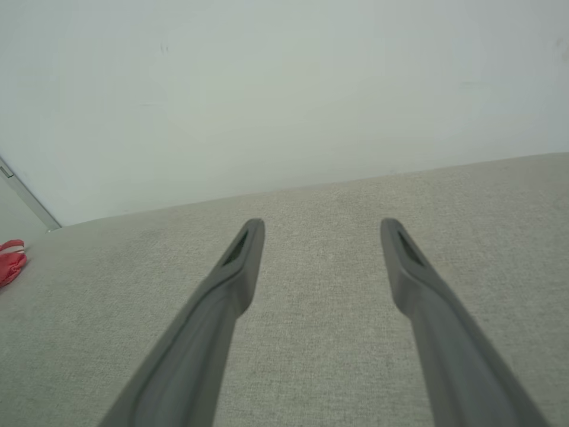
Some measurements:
Q: Along the optical axis, what's the offset from pixel column 355, row 260 to pixel column 541, row 21? Answer in a sentence.
A: How much farther pixel column 541, row 21 is than pixel column 355, row 260 from the camera: 109 mm.
Q: Camera distance of pixel column 269, row 15? Answer in a sentence.
A: The estimated depth of pixel column 269, row 15 from the camera is 502 mm.
Q: What distance separates pixel column 81, row 129 from the camera? Answer in a sentence.
A: From the lens, pixel column 81, row 129 is about 752 mm away.
Q: Pixel column 362, row 123 vs pixel column 32, row 360: how much deeper into the scene is the first? Answer in a sentence.
A: The distance from the camera to pixel column 362, row 123 minus the distance to pixel column 32, row 360 comes out to 252 mm.
